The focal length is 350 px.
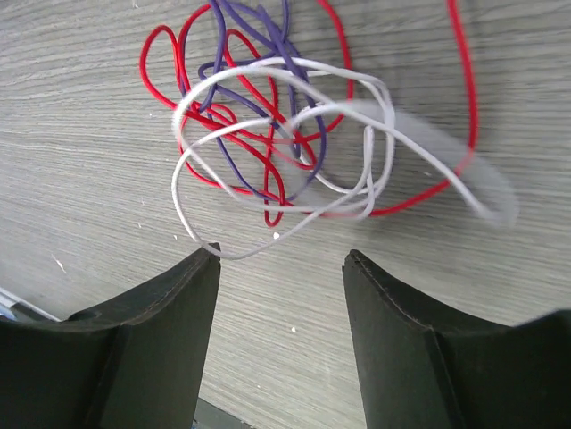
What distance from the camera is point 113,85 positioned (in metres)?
0.194

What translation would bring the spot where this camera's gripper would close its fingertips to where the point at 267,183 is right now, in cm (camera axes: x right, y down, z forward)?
(-0.7, -3.3, 1.9)

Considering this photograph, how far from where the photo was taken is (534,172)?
0.111 meters

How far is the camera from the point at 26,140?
10.74 inches

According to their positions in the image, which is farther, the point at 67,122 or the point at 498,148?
the point at 67,122

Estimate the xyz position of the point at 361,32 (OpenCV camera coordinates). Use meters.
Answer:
(0.026, -0.063, 0.120)

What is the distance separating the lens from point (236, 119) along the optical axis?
0.532ft

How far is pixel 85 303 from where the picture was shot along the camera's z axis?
13.95 inches

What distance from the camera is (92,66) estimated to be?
0.197m

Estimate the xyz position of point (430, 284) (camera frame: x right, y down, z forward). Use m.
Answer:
(0.061, 0.030, 0.148)

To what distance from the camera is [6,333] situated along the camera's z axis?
0.041 metres

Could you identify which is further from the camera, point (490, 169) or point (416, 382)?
point (490, 169)

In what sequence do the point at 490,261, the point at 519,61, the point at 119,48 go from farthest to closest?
the point at 119,48
the point at 490,261
the point at 519,61

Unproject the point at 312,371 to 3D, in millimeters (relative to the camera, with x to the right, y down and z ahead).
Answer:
(16, 96, 213)

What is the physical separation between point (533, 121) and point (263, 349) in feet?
0.634

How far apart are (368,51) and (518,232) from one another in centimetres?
8.3

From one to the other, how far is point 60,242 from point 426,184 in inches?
12.92

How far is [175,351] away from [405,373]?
0.191 feet

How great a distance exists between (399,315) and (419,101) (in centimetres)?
7.6

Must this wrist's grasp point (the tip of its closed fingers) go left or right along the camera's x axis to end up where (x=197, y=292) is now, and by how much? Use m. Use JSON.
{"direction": "left", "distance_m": 0.026}

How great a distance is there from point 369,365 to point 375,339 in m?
0.011

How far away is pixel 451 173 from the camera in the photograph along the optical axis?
0.407 feet

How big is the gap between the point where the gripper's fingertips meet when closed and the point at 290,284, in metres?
0.046

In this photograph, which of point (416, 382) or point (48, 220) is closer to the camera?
point (416, 382)

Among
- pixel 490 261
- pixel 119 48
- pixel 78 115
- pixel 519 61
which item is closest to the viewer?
pixel 519 61

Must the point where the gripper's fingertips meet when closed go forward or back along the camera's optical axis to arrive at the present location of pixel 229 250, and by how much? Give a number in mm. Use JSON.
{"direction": "forward", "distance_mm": 55}

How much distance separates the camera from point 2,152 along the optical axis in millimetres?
304
